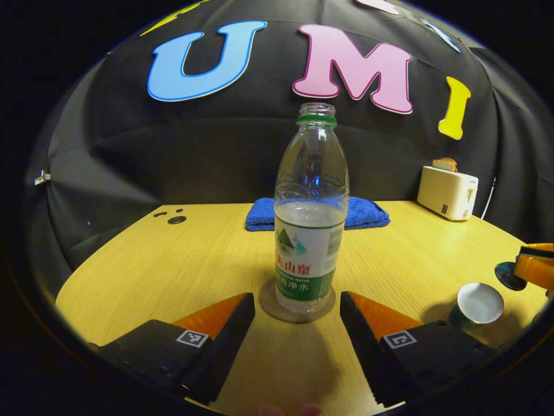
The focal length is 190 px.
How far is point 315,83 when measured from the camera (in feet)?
1.105

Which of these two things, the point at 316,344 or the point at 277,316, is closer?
the point at 316,344

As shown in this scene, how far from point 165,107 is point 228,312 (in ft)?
1.691

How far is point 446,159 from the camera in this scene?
41.3 cm

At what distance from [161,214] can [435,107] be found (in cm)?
93.8

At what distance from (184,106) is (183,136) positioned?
9.2 cm

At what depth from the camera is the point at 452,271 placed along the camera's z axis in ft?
0.635

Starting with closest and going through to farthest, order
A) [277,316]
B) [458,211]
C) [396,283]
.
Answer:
[277,316] → [396,283] → [458,211]

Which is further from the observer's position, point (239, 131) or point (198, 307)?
point (239, 131)

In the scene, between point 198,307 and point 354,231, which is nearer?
point 198,307

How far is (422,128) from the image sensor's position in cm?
39.6

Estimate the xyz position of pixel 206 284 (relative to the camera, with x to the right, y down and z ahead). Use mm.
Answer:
(-105, 121, 233)

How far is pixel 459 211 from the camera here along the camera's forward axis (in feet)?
1.138

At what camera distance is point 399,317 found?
0.276ft

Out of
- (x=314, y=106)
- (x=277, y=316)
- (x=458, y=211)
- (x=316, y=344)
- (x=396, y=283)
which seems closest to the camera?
(x=314, y=106)

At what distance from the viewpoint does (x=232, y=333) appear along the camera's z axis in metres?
0.094

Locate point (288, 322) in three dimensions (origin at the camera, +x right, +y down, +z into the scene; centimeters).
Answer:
(0.8, 14.4, 17.2)

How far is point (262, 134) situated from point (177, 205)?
35.7 cm

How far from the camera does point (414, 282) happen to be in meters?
0.199

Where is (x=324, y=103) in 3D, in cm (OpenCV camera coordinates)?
(10.2, -28.5, 36.9)

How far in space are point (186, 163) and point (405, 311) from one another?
571 millimetres

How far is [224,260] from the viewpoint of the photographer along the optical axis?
291mm

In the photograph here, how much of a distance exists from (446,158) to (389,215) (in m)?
0.352
